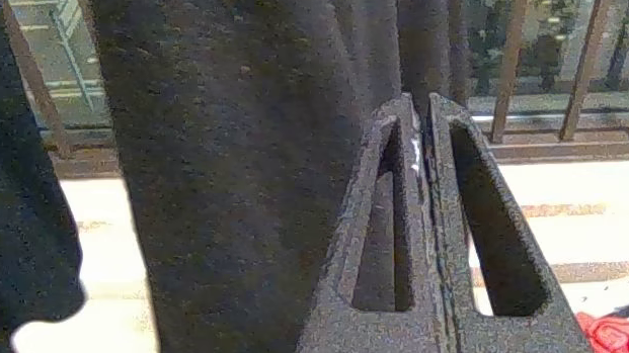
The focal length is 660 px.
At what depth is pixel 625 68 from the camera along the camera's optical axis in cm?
108.3

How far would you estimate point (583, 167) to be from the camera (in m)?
1.17

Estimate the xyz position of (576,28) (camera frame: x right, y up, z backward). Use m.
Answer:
(0.415, 0.235, -1.020)

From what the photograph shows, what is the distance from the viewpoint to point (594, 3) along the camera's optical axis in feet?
3.19

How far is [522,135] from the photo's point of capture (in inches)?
45.89

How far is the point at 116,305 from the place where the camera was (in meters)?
1.34

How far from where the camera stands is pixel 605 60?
3.519 feet

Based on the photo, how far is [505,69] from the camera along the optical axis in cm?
106.0

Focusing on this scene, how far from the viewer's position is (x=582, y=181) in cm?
115.0

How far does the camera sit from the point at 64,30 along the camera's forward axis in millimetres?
1078
